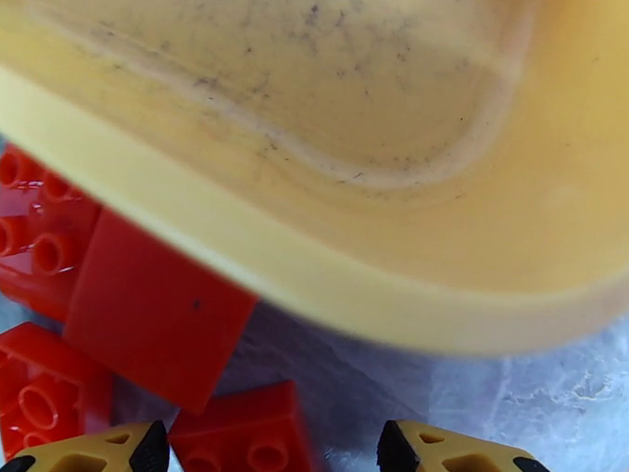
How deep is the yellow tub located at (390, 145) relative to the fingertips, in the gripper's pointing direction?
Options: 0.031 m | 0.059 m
0.031 m
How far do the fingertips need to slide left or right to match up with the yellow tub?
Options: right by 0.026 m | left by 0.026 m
right by 0.026 m
